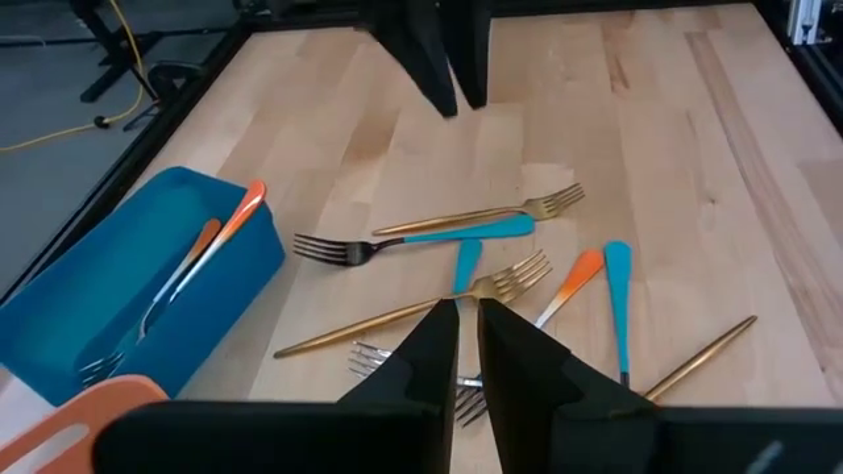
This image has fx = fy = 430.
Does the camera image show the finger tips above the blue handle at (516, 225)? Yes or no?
No.
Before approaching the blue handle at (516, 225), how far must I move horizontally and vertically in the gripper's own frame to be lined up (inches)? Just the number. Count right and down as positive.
[2.7, 2.3]
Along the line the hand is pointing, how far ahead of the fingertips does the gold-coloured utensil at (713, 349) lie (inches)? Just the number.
5.6
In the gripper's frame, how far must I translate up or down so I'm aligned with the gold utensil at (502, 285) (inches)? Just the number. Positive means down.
3.5
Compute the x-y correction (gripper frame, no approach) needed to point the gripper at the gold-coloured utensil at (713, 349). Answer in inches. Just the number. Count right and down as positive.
[7.0, 4.2]
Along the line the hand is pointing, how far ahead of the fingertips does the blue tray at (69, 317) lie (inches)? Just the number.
7.8
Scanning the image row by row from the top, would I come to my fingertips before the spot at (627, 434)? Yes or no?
Yes.
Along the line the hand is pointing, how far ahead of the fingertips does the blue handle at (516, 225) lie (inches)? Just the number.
10.0
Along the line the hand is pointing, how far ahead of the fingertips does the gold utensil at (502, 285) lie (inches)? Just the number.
8.0
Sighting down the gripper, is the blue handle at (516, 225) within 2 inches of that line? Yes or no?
No.
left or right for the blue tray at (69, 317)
left
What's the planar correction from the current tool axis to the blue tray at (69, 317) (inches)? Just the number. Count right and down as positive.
[-11.6, 4.6]
